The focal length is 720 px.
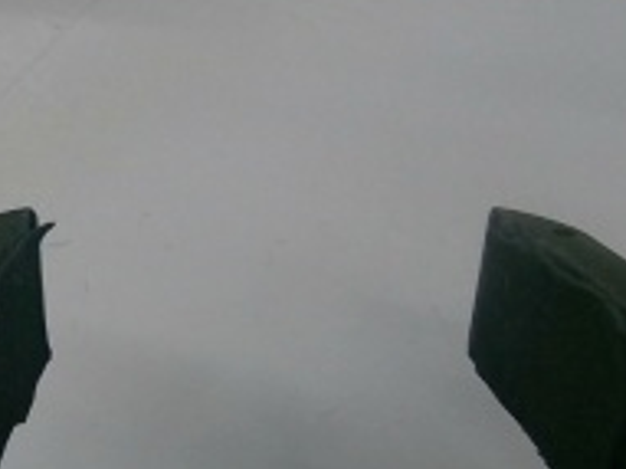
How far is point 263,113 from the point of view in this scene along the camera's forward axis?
206 millimetres

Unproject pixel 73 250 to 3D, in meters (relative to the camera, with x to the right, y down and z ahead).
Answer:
(-0.060, 0.004, 0.172)

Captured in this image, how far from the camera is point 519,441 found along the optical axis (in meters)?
0.134

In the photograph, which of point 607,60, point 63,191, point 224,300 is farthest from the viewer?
point 607,60

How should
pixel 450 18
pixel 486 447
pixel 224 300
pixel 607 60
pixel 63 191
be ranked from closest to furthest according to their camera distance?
pixel 486 447 → pixel 224 300 → pixel 63 191 → pixel 607 60 → pixel 450 18

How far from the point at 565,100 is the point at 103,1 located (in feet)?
0.547

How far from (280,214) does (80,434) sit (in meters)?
0.071

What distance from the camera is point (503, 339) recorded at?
0.315 feet

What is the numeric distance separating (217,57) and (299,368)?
12.1 centimetres

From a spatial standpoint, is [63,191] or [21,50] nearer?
[63,191]

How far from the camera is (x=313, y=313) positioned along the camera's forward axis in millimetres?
155

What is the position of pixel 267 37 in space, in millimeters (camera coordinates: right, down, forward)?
(-16, -64, 233)

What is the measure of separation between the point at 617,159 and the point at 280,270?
0.086m

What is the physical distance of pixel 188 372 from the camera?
0.146 meters

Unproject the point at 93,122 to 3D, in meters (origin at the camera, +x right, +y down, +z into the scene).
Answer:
(-0.066, -0.034, 0.208)

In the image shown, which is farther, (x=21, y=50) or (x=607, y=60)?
(x=21, y=50)

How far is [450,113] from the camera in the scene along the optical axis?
200 millimetres

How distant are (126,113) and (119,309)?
0.077m

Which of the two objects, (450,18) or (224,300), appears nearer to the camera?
(224,300)

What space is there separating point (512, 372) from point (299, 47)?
0.157m

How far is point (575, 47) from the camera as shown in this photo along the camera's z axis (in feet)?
0.712

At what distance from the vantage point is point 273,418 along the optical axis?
5.43 inches

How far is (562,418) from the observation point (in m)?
0.085
